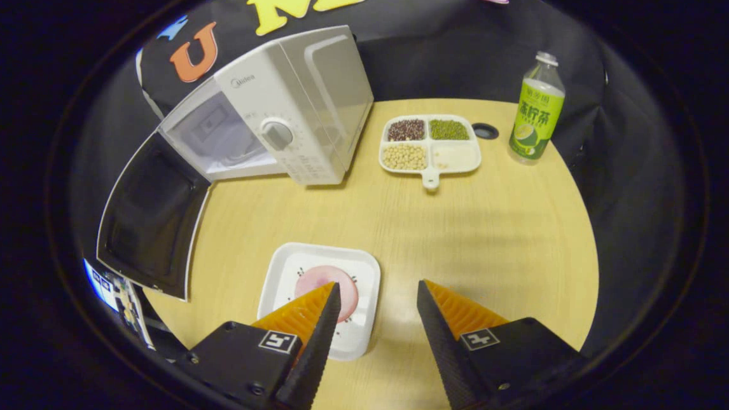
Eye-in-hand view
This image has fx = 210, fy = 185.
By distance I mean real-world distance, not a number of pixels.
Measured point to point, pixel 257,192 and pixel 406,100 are 42 cm apart.
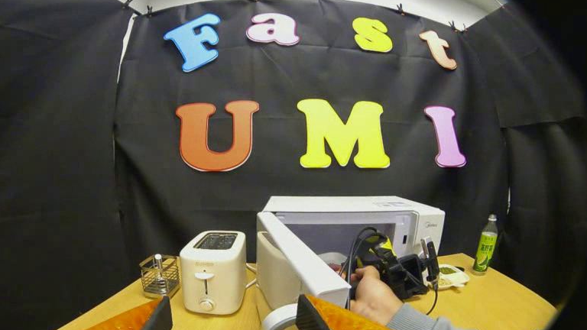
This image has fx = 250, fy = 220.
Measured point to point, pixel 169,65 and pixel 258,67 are 38 cm apart.
